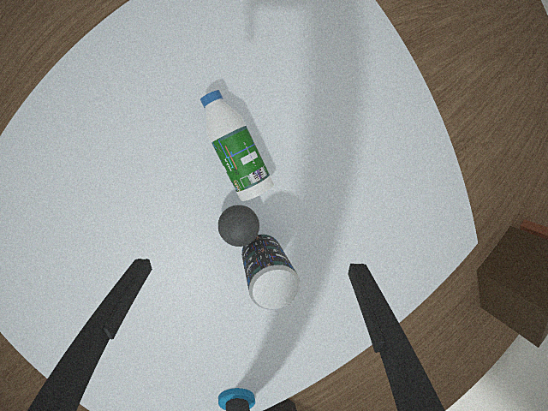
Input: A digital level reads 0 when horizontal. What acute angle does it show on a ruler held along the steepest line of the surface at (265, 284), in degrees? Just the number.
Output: 0
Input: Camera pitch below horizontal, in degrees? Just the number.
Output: 73
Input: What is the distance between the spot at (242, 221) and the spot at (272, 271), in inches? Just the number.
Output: 3.3
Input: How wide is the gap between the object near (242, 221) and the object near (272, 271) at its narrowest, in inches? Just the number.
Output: 0.2
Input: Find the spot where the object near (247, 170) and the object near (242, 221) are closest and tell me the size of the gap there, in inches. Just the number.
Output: 0.3
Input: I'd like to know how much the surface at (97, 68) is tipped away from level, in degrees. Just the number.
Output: 0
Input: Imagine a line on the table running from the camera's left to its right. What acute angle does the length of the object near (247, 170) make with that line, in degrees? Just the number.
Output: 65
